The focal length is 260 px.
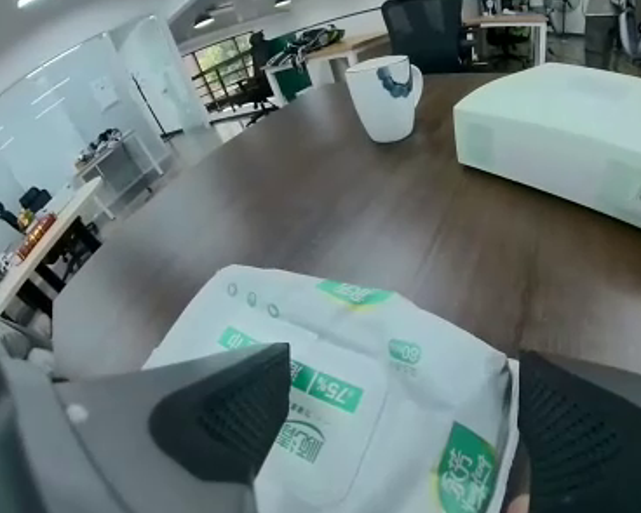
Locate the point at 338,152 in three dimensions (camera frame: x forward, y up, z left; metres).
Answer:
(0.332, 0.137, -0.019)

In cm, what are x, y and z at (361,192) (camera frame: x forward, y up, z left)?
(25.1, 6.3, -3.8)

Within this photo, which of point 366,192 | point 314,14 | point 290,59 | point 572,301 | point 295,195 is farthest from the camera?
point 314,14

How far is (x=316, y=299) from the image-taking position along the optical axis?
5.42 inches

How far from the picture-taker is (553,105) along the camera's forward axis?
12.6 centimetres

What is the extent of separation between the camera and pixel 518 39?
7.084ft

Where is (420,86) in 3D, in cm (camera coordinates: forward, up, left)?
(27.5, 21.8, -11.6)

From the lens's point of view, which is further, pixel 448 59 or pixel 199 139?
pixel 199 139

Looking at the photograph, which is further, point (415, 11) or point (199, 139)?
point (199, 139)

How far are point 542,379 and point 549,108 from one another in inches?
7.60

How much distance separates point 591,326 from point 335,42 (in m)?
2.753

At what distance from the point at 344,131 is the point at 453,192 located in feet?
0.782

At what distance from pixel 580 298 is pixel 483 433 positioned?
10.1 centimetres

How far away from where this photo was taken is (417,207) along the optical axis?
0.205 m

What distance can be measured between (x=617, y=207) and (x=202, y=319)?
0.280 meters

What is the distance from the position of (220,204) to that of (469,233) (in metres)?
0.306

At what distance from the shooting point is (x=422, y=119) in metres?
0.321

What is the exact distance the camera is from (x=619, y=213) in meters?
0.101

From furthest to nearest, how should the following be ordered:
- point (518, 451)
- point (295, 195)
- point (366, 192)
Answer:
point (295, 195)
point (366, 192)
point (518, 451)

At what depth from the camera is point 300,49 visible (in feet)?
5.839

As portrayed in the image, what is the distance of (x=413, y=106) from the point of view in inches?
10.76

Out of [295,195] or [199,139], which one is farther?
[199,139]

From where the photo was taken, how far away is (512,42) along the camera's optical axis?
2.228m
